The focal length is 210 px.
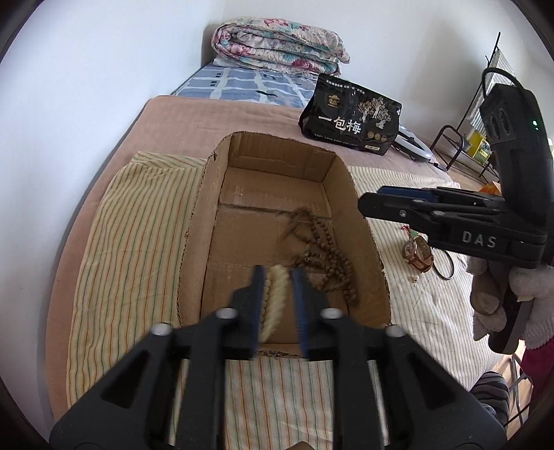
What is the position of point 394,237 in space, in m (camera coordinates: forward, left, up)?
(0.305, -0.186, -0.031)

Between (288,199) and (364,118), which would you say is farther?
(364,118)

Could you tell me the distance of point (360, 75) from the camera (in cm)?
138.4

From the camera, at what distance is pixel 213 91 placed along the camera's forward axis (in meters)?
0.595

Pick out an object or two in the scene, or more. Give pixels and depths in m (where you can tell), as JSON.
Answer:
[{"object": "cardboard box", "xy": [201, 222], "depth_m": 0.196}, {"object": "cream bead bracelet", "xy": [275, 298]}]

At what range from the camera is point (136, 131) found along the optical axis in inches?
13.47

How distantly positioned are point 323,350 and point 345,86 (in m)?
0.479

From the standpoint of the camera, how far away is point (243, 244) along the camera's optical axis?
0.777 feet

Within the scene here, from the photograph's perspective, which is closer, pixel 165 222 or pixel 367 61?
pixel 165 222

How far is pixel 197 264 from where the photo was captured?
178mm

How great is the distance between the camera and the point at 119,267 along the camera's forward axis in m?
0.183

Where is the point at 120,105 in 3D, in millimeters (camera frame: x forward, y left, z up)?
(295, 313, 226)

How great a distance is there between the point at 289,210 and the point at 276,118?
313mm

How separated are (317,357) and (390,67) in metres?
2.054

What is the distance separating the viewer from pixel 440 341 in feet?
0.653

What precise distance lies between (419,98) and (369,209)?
7.258 feet

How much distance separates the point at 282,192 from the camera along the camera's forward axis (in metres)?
0.302

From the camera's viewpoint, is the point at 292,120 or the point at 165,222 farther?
the point at 292,120
